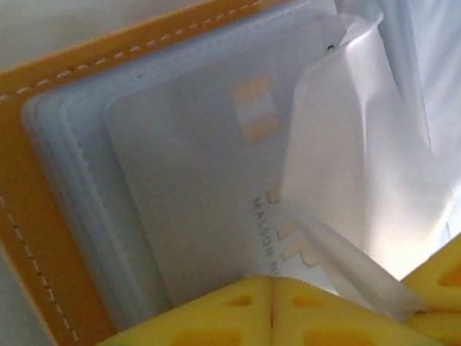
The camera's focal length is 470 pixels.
### Robot, how far up or down in your own frame do you need to shift to line up with the orange card holder seen at (2, 187)?
[a] 3 cm down
[b] 3 cm up
b

### How much space is there between your fingertips and the pale whitish-grey credit card seen at (193, 162)?
[a] 6 cm
[b] 3 cm
[c] 2 cm
[d] 1 cm
b

### Q: lateral offset of the orange card holder seen at (2, 187) from the end effector's fingertips.
[a] 4 cm right
[b] 4 cm left
b

### What's the distance from my viewpoint to the orange card holder seen at (2, 187)?
[a] 7 cm
[b] 4 cm
a

